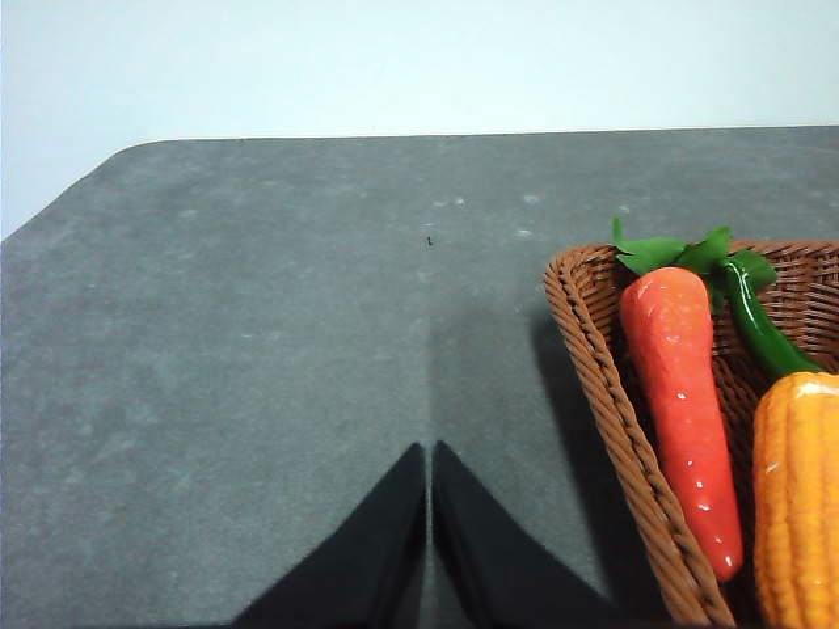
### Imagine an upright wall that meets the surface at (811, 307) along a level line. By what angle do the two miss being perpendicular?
71 deg

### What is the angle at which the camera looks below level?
33 deg

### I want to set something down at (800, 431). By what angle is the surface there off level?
28 deg

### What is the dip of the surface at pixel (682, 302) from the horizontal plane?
25 deg

